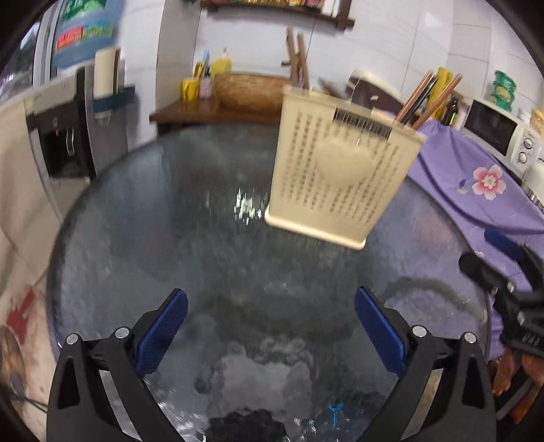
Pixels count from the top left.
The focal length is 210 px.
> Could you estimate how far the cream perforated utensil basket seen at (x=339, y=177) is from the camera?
191 millimetres
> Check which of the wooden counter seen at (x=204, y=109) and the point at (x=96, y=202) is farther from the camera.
The wooden counter seen at (x=204, y=109)
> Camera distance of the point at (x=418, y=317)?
182 millimetres
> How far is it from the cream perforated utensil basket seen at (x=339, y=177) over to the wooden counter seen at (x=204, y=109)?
691 millimetres
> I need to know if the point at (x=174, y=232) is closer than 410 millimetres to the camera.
Yes
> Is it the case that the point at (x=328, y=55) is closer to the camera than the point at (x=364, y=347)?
No
